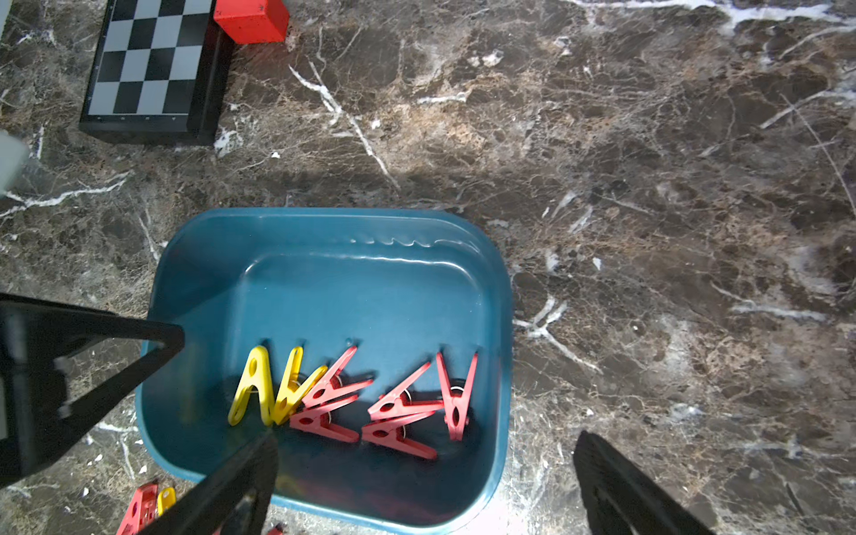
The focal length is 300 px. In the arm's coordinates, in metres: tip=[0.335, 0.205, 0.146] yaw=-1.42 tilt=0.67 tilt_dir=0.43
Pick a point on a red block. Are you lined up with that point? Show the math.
Red block: at (253, 19)
Going straight down, the gripper lands at: (462, 382)
Error right in the image ≈ -0.186 m
Error up in the image ≈ 0.299 m
Image right, in the arm's axes = (cos(yaw), sin(yaw)) = (cos(-1.42), sin(-1.42)) = (0.150, -0.989)
Image up, in the arm's axes = (-sin(yaw), cos(yaw)) = (0.989, 0.150)
Move = error right * image right + error up * image up = -0.186 * (0.150, -0.989) + 0.299 * (0.989, 0.150) = (0.268, 0.229) m
New position = tip + move = (0.335, 0.205) + (0.268, 0.229) = (0.603, 0.434) m
Length of the move = sqrt(0.268^2 + 0.229^2) = 0.353 m
Lined up (within 0.02 m)? 0.353 >= 0.02, so no
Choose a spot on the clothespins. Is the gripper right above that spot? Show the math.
Clothespins: at (309, 418)
Going straight down, the gripper lands at: (462, 382)
Error right in the image ≈ -0.120 m
Error up in the image ≈ -0.030 m
Image right, in the arm's axes = (cos(yaw), sin(yaw)) = (cos(-1.42), sin(-1.42)) = (0.150, -0.989)
Image up, in the arm's axes = (-sin(yaw), cos(yaw)) = (0.989, 0.150)
Move = error right * image right + error up * image up = -0.120 * (0.150, -0.989) + (-0.030) * (0.989, 0.150) = (-0.048, 0.114) m
New position = tip + move = (0.335, 0.205) + (-0.048, 0.114) = (0.287, 0.319) m
Length of the move = sqrt((-0.048)^2 + 0.114^2) = 0.124 m
Lined up (within 0.02 m)? 0.124 >= 0.02, so no
